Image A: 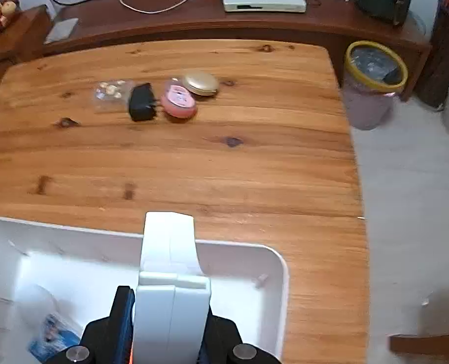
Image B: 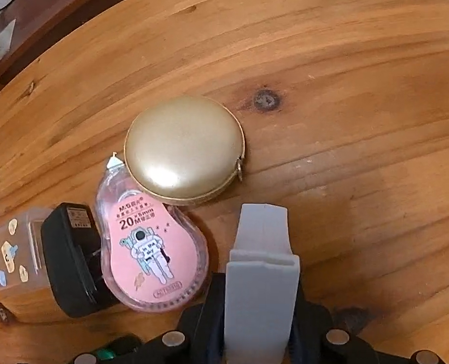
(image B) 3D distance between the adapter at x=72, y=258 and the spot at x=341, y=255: 12.9cm
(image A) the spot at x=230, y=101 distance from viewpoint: 42.4cm
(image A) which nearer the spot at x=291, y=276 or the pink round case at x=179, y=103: The spot at x=291, y=276
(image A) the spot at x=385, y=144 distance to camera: 118.0cm
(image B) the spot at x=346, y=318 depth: 11.5cm
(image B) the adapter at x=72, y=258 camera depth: 13.1cm
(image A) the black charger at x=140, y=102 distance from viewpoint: 39.6cm
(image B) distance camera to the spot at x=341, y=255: 12.0cm
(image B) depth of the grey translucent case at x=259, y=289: 7.4cm
